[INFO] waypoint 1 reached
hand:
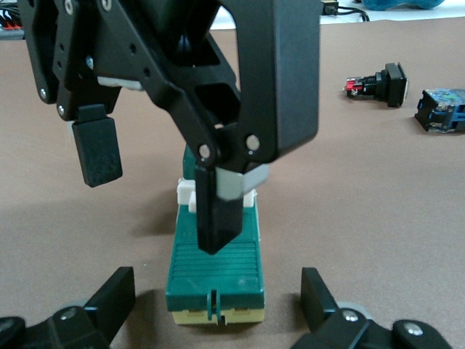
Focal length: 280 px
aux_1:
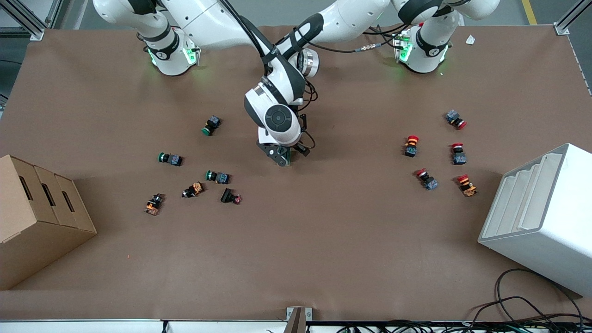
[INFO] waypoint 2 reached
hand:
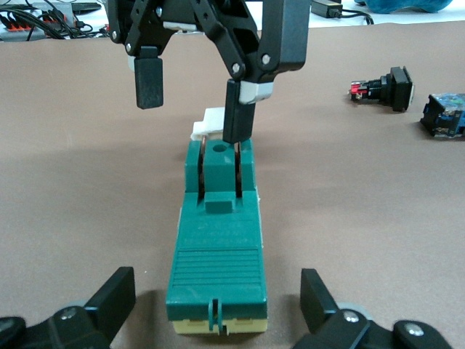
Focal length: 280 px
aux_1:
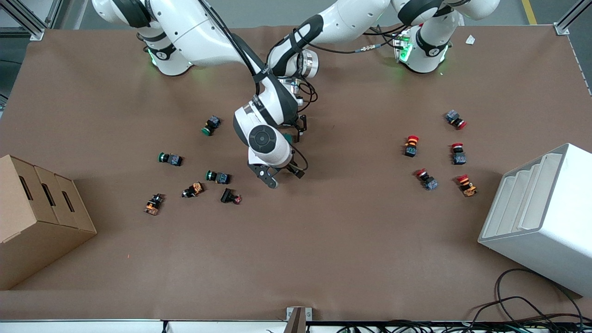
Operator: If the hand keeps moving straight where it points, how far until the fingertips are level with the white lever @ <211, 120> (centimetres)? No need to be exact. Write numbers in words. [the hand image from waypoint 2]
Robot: four centimetres
